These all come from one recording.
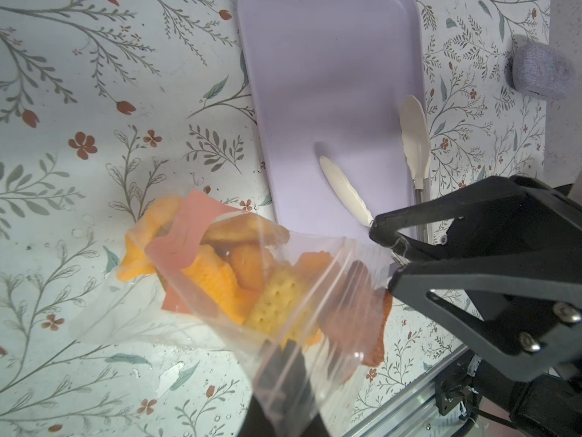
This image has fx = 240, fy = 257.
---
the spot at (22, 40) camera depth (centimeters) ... 15.4
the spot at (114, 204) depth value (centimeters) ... 18.5
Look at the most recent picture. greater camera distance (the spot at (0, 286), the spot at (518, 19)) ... spot at (518, 19)
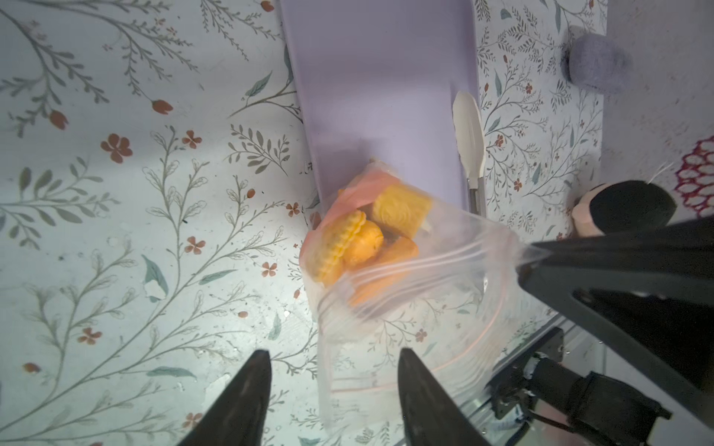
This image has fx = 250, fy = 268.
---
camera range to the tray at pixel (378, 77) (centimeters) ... 23.8
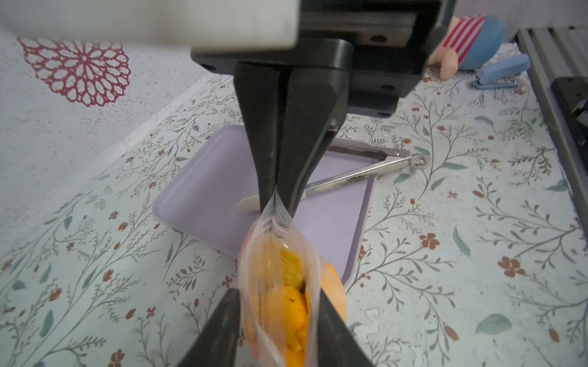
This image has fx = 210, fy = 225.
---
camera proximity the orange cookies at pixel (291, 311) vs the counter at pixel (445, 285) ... orange cookies
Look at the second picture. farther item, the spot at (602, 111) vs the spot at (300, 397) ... spot at (602, 111)
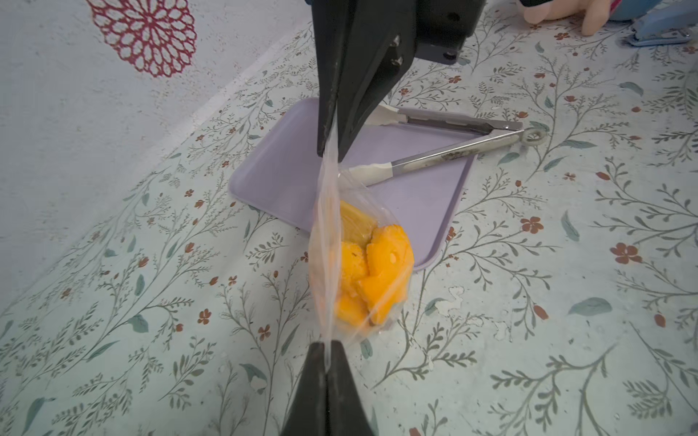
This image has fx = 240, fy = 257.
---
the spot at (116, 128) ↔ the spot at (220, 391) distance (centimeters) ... 46.0
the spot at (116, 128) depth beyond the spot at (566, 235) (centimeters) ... 22.2
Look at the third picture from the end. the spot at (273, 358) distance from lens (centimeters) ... 22.8
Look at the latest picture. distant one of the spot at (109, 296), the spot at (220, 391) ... spot at (109, 296)
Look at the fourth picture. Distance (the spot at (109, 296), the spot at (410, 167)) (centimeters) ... 41.4
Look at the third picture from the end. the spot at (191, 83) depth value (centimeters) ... 18.0
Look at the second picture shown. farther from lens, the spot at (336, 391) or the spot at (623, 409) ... spot at (623, 409)
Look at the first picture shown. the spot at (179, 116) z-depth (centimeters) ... 19.6
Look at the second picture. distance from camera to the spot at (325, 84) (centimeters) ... 21.8
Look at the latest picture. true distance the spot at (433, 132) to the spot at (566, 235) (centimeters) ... 17.5
